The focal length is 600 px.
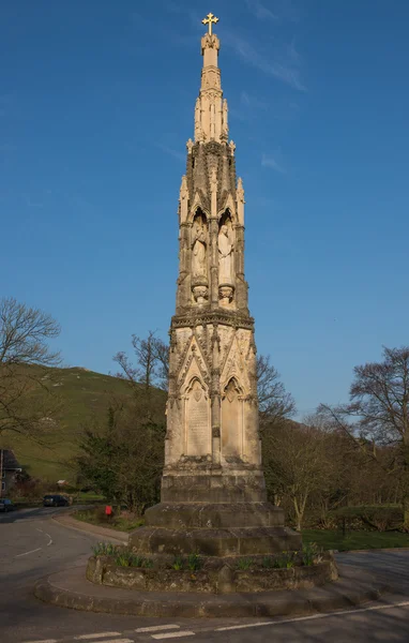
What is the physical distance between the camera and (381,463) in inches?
1377

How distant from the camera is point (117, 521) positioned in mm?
32531

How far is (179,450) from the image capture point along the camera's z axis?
12766mm

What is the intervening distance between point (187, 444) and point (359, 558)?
8.69m

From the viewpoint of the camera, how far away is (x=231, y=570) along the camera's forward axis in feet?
32.8

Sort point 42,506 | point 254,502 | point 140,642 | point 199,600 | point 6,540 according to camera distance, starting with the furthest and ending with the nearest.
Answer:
point 42,506 → point 6,540 → point 254,502 → point 199,600 → point 140,642

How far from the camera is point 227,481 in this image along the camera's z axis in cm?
1215

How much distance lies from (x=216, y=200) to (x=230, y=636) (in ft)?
30.6

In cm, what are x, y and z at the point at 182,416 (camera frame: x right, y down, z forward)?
(-47, 205, 1291)

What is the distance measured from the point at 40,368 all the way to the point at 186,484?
23280mm

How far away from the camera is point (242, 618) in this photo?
893cm

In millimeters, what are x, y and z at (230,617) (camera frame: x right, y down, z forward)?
(394, 4446, 8984)

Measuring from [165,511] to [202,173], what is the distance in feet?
25.7

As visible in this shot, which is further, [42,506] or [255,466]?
[42,506]

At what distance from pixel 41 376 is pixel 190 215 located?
2164 centimetres

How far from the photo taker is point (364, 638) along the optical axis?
775 centimetres

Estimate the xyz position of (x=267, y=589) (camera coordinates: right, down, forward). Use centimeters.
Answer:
(106, 453, 1011)

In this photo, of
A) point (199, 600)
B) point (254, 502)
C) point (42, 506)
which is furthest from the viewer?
point (42, 506)

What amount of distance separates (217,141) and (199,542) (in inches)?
369

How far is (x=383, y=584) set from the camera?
448 inches

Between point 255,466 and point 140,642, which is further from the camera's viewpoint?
point 255,466

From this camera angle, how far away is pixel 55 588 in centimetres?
1016

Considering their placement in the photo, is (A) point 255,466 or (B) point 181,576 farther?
(A) point 255,466
